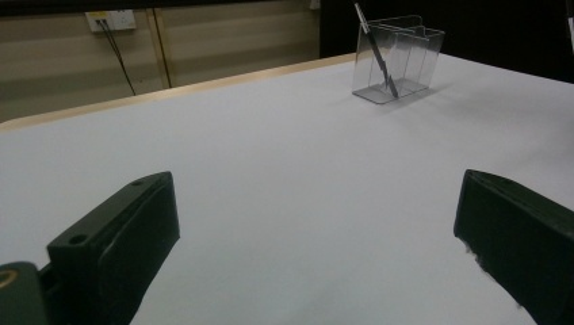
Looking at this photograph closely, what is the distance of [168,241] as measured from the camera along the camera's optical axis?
0.273 feet

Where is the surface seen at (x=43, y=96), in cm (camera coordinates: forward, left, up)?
(118.7, 99.0, 26.8)

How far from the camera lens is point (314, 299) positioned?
0.173m

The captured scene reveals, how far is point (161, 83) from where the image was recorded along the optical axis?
1442 mm

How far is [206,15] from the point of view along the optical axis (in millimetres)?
1385

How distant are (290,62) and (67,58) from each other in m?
1.070

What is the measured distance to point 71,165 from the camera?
280 millimetres

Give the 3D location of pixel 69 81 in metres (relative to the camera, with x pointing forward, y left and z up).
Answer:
(1.210, 0.902, 0.335)

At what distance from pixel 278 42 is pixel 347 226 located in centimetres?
157.0

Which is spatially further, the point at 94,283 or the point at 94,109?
the point at 94,109

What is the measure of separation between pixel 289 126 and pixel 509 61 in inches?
30.52

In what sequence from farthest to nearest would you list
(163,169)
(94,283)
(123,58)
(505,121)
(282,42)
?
(282,42) > (123,58) > (505,121) > (163,169) > (94,283)

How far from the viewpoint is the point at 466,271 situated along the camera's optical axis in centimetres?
19.0

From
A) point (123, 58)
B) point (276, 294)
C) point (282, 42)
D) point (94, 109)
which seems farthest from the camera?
point (282, 42)

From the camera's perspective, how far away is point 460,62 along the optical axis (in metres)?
0.575

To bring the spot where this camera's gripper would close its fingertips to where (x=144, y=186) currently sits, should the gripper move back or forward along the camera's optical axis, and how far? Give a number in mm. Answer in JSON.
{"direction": "back", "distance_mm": 34}

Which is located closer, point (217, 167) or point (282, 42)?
point (217, 167)

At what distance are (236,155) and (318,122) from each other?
4.62 inches

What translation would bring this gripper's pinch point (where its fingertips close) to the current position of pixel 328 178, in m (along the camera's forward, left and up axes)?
(0.157, -0.028, -0.008)

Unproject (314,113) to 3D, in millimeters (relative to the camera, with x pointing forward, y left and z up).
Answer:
(382, -37, 64)

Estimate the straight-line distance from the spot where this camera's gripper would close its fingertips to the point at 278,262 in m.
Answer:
0.102

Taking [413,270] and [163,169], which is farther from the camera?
[163,169]

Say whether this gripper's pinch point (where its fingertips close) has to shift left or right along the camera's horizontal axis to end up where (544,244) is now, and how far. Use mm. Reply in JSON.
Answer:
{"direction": "right", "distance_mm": 46}

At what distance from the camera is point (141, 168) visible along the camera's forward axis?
277 mm

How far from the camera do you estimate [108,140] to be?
320 mm

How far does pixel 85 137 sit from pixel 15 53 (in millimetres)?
1145

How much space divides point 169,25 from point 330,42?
75.0 centimetres
